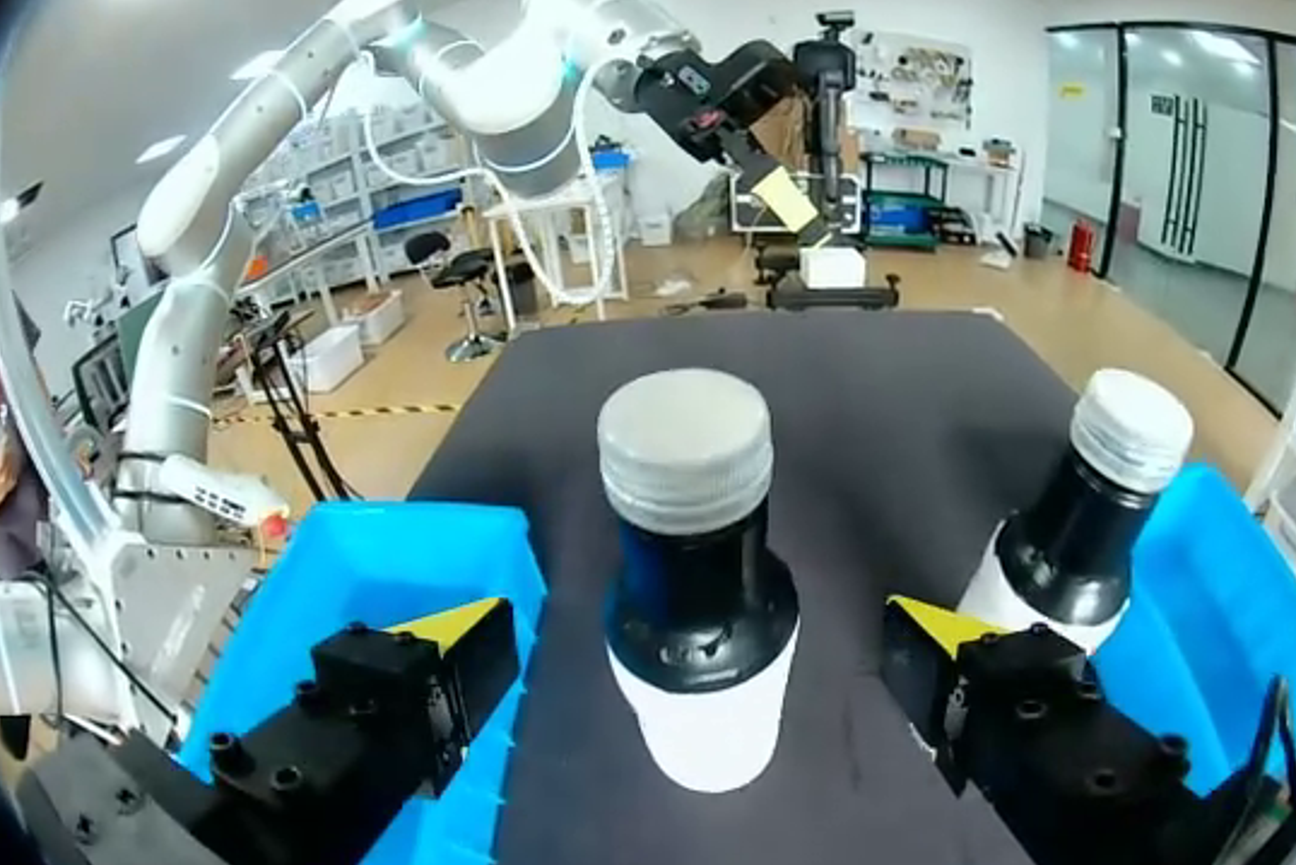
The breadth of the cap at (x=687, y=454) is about 3.6 cm.
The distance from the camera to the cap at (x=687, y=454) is 9.9 cm.
